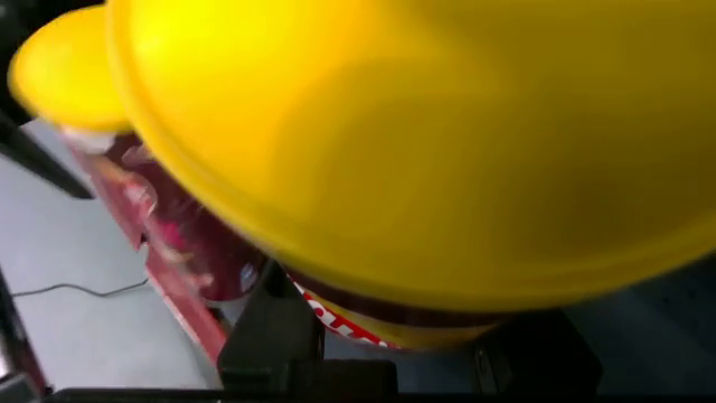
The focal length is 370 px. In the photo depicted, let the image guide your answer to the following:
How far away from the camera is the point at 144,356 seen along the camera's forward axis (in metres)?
1.127

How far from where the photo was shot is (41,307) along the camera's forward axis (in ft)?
3.825

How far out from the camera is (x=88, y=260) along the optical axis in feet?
4.059

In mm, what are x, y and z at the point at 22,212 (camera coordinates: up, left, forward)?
(-33, 1178, 1290)

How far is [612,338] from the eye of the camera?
0.308 metres

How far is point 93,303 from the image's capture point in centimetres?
117.9

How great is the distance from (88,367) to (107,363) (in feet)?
0.167

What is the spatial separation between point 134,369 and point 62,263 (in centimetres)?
45.1

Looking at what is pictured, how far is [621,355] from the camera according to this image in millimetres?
301

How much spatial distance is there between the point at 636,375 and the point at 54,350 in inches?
56.31

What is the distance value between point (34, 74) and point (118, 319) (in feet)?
4.255

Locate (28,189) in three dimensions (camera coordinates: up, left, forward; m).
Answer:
(0.048, 1.201, 1.337)

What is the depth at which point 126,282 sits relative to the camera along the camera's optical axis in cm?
120.8

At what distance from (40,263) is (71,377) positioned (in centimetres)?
40.1

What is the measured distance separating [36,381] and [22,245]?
1.088 m

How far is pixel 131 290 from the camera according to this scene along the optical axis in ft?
3.952

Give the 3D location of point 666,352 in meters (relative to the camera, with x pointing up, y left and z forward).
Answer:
(-0.125, -0.259, 0.308)

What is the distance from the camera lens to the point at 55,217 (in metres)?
1.296
